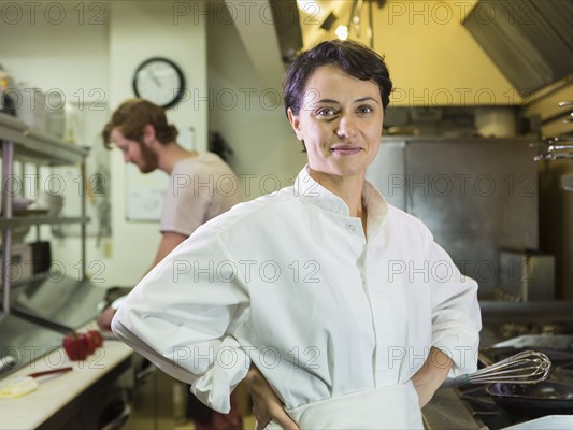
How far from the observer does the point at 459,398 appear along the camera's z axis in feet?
4.51

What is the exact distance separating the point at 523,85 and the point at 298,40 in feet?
4.01

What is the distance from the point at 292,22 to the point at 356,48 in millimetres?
1391

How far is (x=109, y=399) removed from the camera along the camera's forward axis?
6.70 ft

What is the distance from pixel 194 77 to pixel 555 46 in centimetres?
207

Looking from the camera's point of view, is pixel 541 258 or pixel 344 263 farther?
pixel 541 258

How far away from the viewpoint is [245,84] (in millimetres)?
3876

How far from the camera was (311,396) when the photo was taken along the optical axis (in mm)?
913

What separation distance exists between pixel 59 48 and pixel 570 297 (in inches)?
133

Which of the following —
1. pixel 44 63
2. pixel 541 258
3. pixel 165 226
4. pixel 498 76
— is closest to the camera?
pixel 165 226

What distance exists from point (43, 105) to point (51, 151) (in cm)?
20

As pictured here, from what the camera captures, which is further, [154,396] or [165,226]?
[154,396]

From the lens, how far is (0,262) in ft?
7.25

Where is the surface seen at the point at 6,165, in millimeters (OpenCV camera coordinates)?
(-1027, -184, 2164)

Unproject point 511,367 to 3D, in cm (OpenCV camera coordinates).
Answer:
(50, 34, 133)

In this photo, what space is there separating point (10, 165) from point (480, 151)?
203 centimetres

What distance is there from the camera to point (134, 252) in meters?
3.77

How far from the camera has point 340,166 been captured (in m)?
0.94

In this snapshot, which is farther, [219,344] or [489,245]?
[489,245]

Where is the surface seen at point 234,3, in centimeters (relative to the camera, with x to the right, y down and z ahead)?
(-17, -71, 200)

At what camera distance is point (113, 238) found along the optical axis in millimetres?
3778

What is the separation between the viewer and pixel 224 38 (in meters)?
3.91

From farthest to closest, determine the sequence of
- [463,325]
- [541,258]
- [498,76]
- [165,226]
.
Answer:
[498,76] > [541,258] > [165,226] > [463,325]
